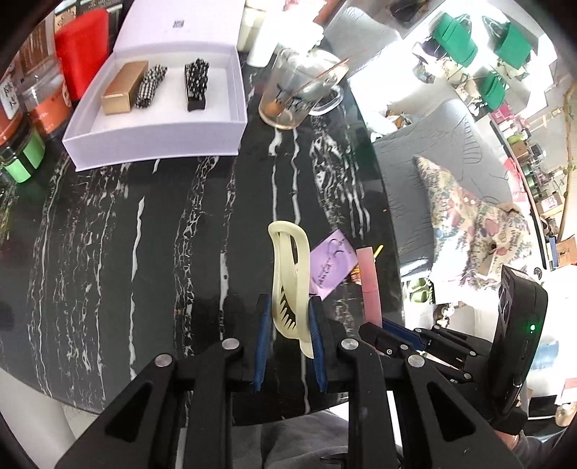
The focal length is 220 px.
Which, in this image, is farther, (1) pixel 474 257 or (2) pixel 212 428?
(1) pixel 474 257

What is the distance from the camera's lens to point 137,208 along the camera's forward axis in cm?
19.8

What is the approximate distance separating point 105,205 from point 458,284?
0.590 metres

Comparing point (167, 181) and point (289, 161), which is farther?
point (289, 161)

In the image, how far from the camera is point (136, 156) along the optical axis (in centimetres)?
20.3

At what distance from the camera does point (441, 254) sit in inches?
13.82

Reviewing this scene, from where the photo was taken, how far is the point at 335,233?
0.268 meters

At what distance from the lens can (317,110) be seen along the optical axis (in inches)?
12.14

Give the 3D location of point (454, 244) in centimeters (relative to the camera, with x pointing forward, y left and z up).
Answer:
(32.9, -31.2, -0.1)

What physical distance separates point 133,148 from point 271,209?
0.601 feet

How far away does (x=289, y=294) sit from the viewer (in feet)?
0.385

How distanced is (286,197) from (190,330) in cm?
19.0

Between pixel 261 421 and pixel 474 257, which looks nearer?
pixel 261 421

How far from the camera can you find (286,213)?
268 millimetres

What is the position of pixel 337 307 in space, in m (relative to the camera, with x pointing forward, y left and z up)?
(0.259, -0.061, -0.078)

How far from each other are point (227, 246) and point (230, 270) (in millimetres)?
25

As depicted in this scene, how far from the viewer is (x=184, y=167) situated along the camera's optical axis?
0.232 metres
